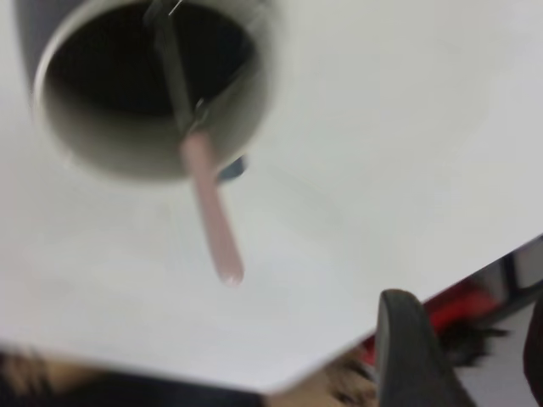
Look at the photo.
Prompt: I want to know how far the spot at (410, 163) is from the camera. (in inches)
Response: about 16.7 in

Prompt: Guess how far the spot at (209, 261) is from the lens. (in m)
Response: about 0.454 m

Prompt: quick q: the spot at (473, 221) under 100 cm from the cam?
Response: yes

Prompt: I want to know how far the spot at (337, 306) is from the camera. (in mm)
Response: about 603 mm

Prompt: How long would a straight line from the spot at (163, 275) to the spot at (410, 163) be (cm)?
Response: about 22.9 cm

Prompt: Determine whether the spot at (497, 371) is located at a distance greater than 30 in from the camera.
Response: yes

